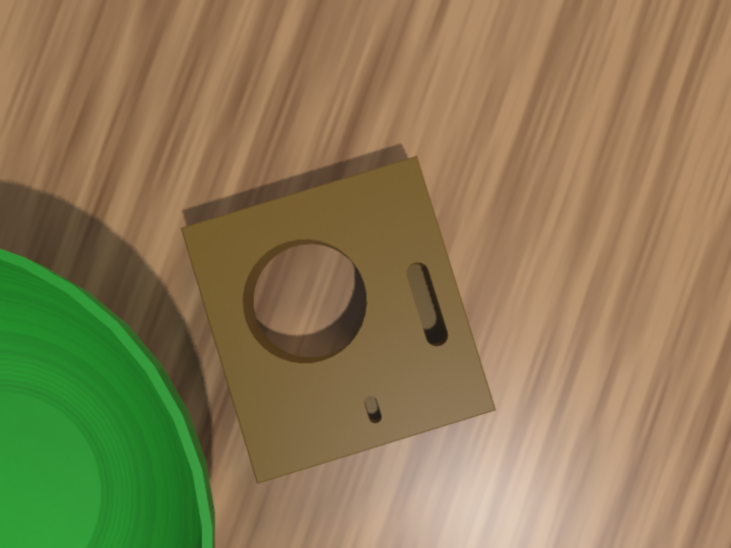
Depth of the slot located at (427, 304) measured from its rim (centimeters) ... 1.5
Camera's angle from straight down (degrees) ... 2
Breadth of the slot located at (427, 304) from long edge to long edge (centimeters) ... 0.8
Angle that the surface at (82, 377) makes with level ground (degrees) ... 35
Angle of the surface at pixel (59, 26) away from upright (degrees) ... 90
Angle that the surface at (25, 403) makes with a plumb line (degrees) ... 90
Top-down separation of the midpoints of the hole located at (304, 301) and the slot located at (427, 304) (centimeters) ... 4.5
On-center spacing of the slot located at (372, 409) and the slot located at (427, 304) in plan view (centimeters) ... 4.3
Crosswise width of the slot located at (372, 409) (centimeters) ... 0.5
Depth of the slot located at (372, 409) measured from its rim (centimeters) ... 0.7
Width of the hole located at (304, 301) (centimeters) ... 4.5
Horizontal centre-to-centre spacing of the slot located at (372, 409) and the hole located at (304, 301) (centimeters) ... 4.7
